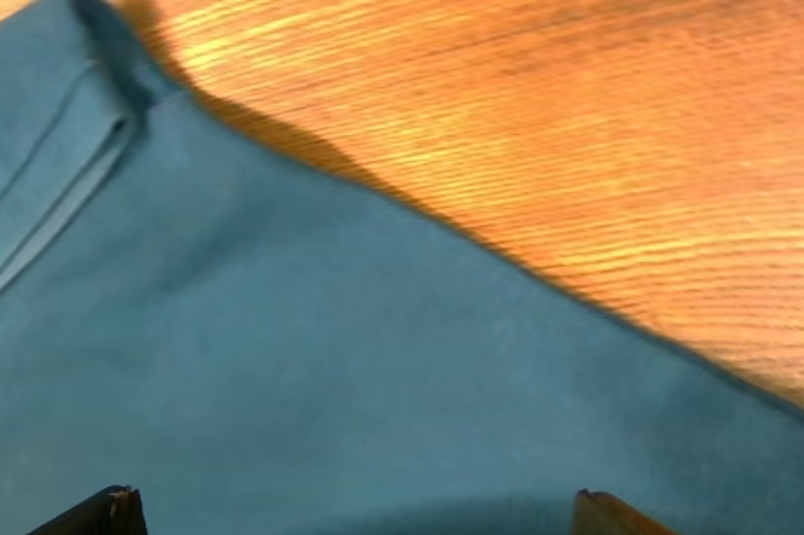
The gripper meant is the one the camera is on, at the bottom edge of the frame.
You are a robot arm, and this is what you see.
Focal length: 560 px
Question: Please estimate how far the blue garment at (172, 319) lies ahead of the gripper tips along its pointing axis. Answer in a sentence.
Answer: Ignoring sideways offset, the blue garment is ahead of the fingertips along the tool axis by 13.3 cm.

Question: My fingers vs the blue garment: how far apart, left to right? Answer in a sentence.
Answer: The lateral offset of the blue garment from the gripper fingertips is 7.5 cm to the left.

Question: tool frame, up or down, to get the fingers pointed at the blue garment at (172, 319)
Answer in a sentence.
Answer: To aim directly at the blue garment at (172, 319), the end effector must shift, in its own frame, down.

